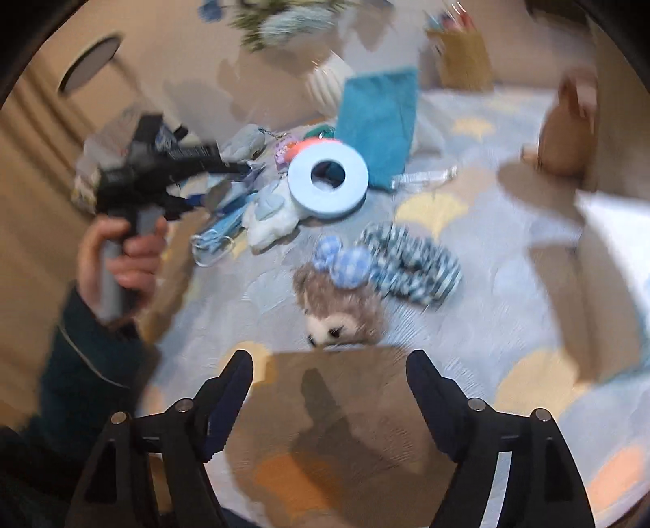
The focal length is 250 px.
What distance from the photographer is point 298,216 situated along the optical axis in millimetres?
214

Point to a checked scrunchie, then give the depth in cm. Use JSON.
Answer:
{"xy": [410, 266], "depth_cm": 14.6}

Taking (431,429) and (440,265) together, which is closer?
(431,429)

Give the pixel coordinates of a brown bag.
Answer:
(567, 130)

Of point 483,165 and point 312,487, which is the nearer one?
point 312,487

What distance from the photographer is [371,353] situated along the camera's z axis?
143 mm

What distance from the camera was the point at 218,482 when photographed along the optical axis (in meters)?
0.131

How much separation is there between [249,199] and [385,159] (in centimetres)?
16.4

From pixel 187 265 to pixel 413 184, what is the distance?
29.0 centimetres

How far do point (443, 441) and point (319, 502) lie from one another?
9.2cm

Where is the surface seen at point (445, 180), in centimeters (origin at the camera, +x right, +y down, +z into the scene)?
(10.2, -9.3, 18.5)

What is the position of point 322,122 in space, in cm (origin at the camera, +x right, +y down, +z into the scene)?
(-0.8, -28.3, 36.2)

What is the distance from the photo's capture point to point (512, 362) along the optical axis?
103mm

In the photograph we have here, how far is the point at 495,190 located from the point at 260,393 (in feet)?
0.776

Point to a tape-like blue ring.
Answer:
(328, 181)

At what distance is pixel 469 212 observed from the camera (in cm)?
16.0

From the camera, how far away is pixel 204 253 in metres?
0.293

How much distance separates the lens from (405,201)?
192 millimetres

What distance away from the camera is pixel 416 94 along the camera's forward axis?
0.162 m

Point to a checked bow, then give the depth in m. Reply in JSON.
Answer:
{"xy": [352, 266], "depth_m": 0.121}

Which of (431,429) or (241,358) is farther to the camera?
(241,358)
